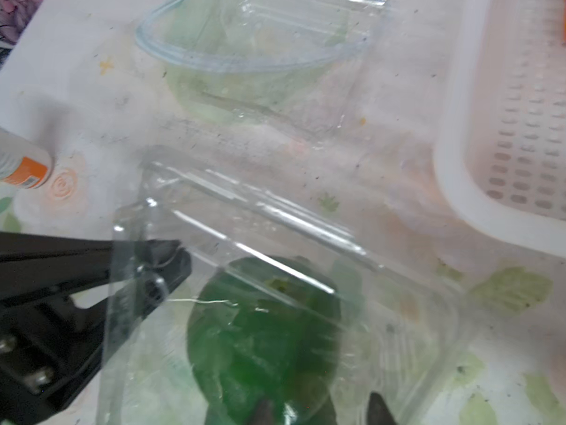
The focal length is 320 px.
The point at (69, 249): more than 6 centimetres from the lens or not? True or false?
True

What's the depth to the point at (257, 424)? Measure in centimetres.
8.2 centimetres

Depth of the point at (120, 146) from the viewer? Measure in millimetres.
334 millimetres

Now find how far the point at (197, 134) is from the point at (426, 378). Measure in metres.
0.272 metres

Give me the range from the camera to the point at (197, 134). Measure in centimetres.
31.2 centimetres

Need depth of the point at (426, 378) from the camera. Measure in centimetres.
20.6 centimetres

